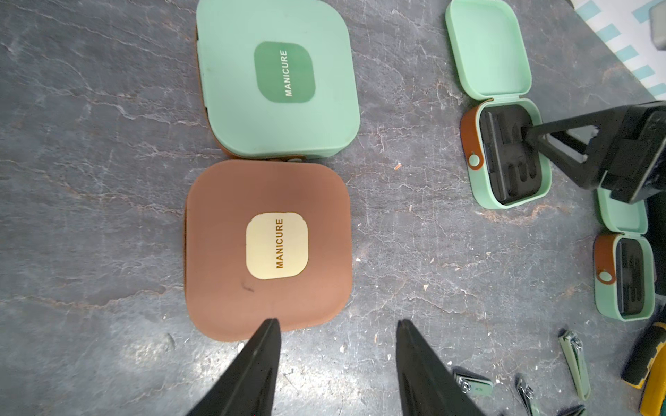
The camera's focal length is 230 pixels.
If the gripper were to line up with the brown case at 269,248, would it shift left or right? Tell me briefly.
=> Looks like left.
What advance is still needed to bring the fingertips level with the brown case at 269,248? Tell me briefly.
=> Looks like 6.0 cm.
